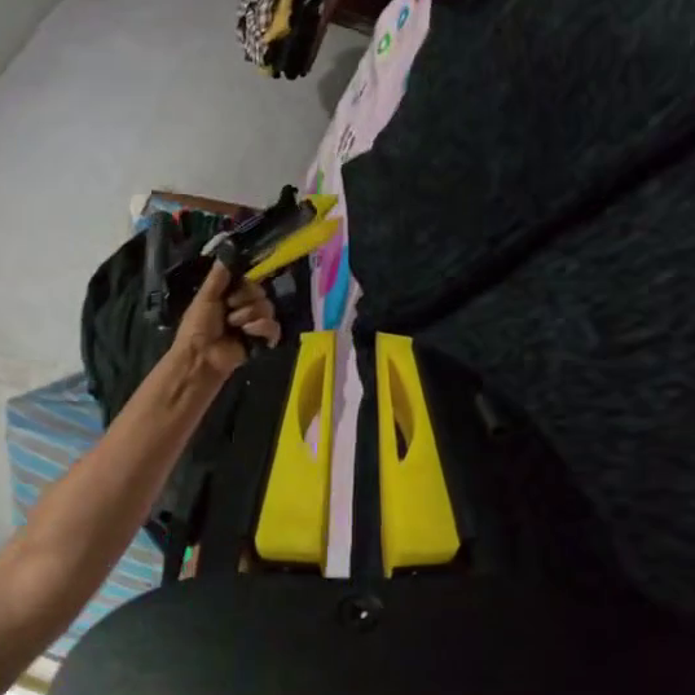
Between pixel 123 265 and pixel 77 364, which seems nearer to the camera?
pixel 123 265

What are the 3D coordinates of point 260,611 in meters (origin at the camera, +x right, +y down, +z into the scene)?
(-0.013, 0.039, 0.046)

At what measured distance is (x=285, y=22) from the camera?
123.1cm

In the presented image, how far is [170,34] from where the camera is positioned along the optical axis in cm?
178.7

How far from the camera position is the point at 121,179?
180.8 centimetres

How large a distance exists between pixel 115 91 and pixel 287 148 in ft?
4.042

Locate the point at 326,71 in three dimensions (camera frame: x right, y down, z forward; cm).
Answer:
(-16.3, -195.1, 217.3)

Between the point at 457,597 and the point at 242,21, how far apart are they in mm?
2101

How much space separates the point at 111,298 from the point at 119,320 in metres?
0.112

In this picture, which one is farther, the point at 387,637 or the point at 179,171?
the point at 179,171

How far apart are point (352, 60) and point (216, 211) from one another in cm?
178.0

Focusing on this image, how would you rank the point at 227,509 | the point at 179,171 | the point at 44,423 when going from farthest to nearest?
the point at 179,171 → the point at 44,423 → the point at 227,509

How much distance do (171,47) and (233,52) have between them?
43.9 cm

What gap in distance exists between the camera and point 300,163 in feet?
7.066

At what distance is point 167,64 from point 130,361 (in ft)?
7.377

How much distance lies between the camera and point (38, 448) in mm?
1427

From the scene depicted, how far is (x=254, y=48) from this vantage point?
135.7cm

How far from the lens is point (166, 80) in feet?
5.998

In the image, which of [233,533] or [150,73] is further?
[150,73]

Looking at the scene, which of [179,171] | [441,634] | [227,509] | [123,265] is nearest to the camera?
[441,634]

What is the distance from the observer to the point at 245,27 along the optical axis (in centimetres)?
133.2

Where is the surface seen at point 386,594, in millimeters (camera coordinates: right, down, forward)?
(6, 37, 48)

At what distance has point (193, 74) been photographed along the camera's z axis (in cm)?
188.1
